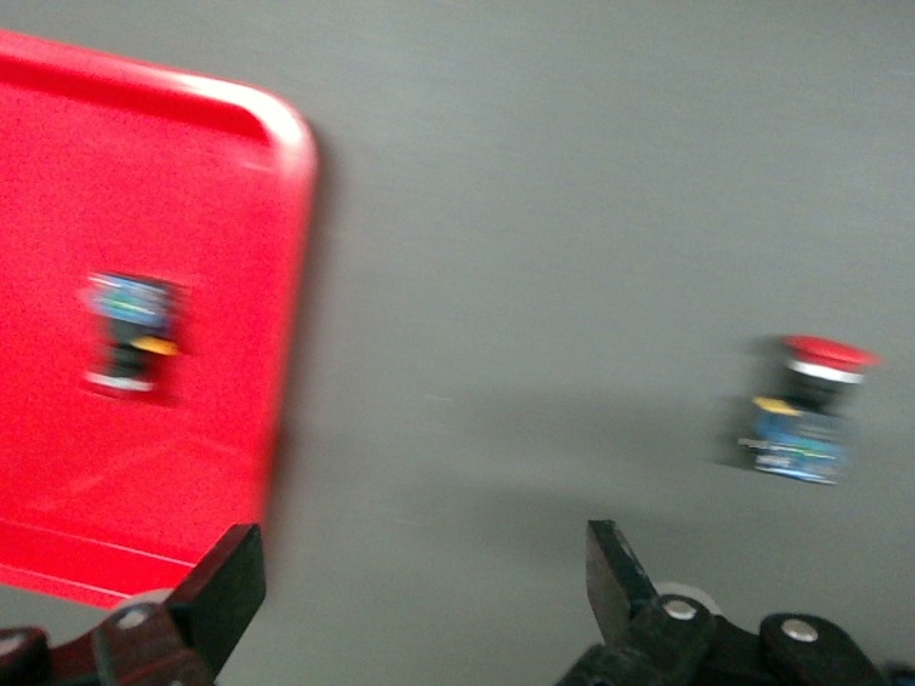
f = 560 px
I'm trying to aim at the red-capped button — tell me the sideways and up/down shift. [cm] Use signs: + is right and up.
(20.4, 4.9)

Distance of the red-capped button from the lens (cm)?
30.6

